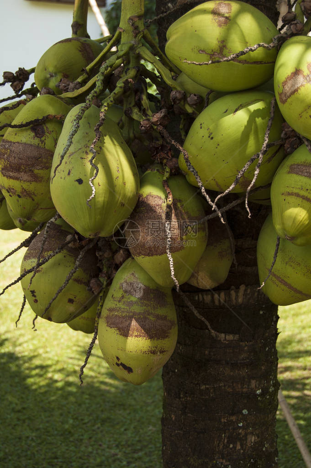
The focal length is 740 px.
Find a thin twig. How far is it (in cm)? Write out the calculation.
Position in the image: (260, 152)
Endpoints: (249, 216), (275, 97)
Size in pixels = sqrt((275 - 249)**2 + (216 - 97)**2) = 122 px
Real size ~ 19.9 cm
Distance from the camera = focal length * real size / size in pixels = 740 * 19.9 / 122 = 120.7 cm
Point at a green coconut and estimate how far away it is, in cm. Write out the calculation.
Position in the image: (105, 182)
Endpoints: (89, 109), (98, 235)
Size in pixels = sqrt((98 - 89)**2 + (235 - 109)**2) = 126 px
Real size ~ 21.6 cm
Distance from the camera = focal length * real size / size in pixels = 740 * 21.6 / 126 = 126.9 cm
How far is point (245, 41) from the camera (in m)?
1.237
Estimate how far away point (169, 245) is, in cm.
126.6
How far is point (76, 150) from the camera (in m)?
1.264
